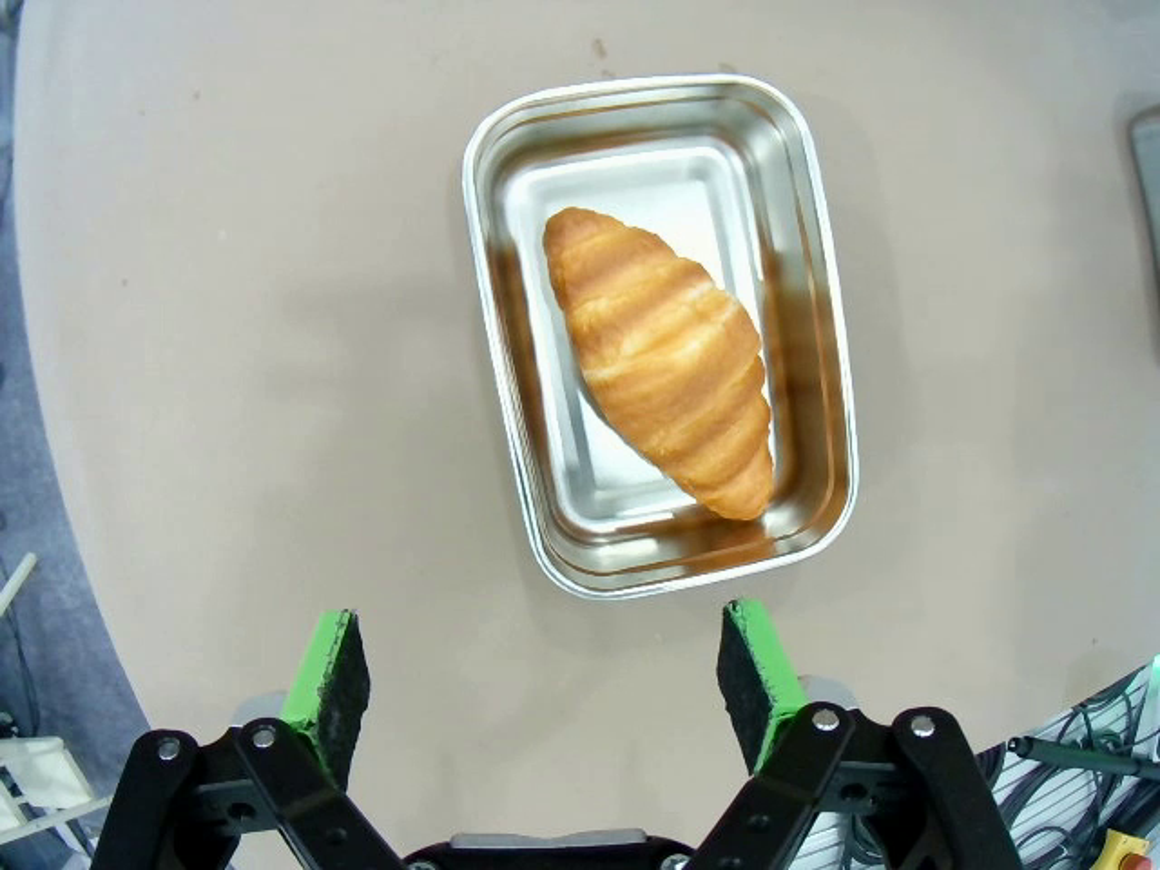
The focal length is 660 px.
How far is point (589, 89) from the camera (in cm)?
23.0
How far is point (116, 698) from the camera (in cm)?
125.0
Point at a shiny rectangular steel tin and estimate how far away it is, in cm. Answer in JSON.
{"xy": [702, 162], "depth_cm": 26.7}
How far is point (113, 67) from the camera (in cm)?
24.0
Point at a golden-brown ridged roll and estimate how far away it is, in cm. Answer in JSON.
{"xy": [666, 345], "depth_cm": 24.9}
